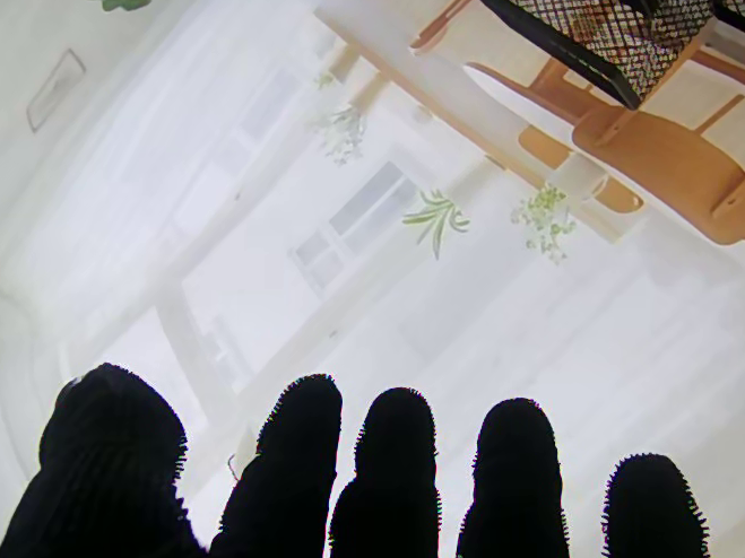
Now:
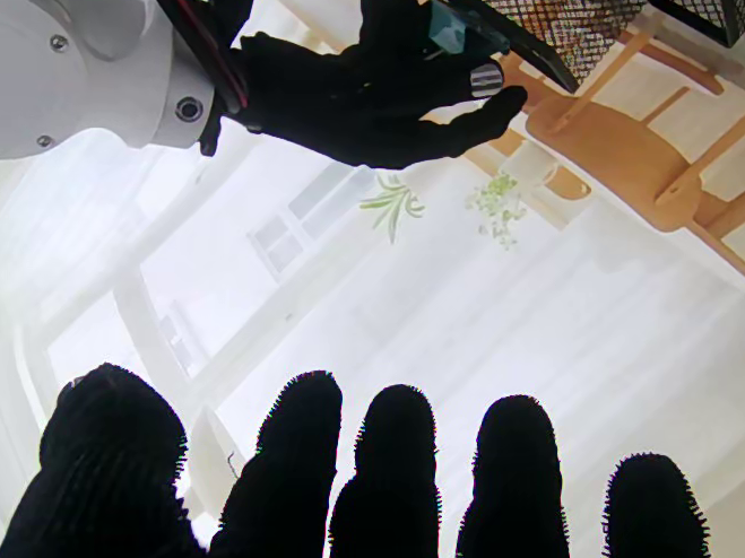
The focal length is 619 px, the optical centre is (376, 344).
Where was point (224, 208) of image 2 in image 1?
[265, 224]
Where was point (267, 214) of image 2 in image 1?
[308, 229]
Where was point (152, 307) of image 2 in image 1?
[195, 324]
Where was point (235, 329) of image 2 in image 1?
[279, 346]
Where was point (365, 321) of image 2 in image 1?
[411, 338]
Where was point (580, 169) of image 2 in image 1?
[631, 181]
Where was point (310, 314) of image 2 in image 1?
[354, 331]
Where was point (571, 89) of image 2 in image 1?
[632, 106]
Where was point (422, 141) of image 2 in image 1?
moved
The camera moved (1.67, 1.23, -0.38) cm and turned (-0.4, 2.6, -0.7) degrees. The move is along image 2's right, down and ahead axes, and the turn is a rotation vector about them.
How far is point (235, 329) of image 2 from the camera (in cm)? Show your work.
Match in image 1: (279, 346)
Lens distortion: small
Corrected for the turn = (279, 346) rotated by (0.4, -2.6, 0.7) degrees = (250, 340)
Shift in x = 250 − 235 = 15 px
Pixels from centre = 250 − 376 = -126 px
Depth = (focal length × move right − pixels from centre × move ahead) / shift = (619 × 1.67 − (-126) × (-0.38)) / 15 = (1033.73 − 47.88) / 15 = 985.85 / 15 = 65.7 cm
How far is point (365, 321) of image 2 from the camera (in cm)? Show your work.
Match in image 1: (411, 338)
Lens distortion: small
Corrected for the turn = (411, 338) rotated by (0.4, -2.6, 0.7) degrees = (383, 334)
Shift in x = 383 − 365 = 18 px
Pixels from centre = 383 − 376 = 7 px
Depth = (focal length × move right − pixels from centre × move ahead) / shift = (619 × 1.67 − 7 × (-0.38)) / 18 = (1033.73 − (-2.66)) / 18 = 1036.39 / 18 = 57.6 cm
